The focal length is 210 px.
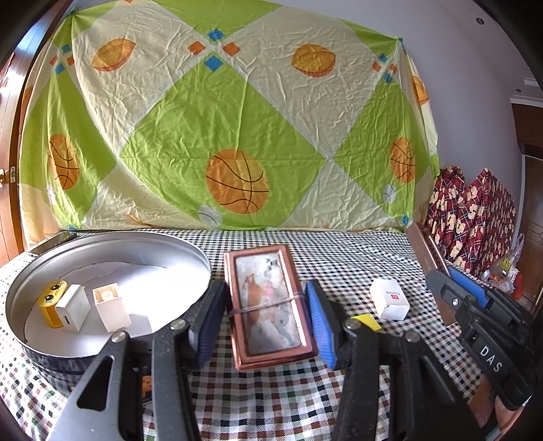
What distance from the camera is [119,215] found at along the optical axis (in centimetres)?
44.7

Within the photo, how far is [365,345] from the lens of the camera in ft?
0.21

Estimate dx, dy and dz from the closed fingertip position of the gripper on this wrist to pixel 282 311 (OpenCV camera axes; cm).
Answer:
(0.9, 0.8, -2.7)

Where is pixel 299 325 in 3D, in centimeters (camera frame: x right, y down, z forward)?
(1.8, 4.9, 10.0)

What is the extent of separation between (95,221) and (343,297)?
598 mm

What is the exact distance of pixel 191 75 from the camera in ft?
1.20

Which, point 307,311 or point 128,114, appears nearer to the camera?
point 307,311

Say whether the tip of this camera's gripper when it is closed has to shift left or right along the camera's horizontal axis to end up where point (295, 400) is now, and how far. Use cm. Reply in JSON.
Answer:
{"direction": "right", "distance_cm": 2.5}

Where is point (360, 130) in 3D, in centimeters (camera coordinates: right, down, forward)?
(27.6, -29.4, 50.3)

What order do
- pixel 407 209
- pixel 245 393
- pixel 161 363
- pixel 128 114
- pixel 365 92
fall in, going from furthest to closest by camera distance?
pixel 407 209, pixel 365 92, pixel 128 114, pixel 245 393, pixel 161 363

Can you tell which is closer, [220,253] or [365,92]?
[220,253]

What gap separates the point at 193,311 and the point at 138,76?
21.94 inches

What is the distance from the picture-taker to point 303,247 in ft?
1.54

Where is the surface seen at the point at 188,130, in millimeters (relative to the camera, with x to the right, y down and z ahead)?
(-177, -233, 411)

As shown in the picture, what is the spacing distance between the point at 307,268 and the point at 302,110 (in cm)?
38.3

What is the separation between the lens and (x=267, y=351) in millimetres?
91

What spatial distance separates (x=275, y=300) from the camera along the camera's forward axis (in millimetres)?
107

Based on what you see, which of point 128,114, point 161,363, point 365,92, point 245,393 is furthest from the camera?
point 365,92

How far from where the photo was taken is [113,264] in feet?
0.90

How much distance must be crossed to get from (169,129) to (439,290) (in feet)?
1.77

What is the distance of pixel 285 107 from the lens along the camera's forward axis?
445 mm

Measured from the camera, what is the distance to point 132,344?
6.5 cm

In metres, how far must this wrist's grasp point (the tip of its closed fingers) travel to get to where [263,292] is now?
0.02

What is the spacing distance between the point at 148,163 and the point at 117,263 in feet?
0.85

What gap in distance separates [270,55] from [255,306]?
0.57m

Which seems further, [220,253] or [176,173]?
[176,173]

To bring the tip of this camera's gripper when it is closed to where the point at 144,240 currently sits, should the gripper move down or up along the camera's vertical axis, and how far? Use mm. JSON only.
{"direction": "up", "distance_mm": 22}
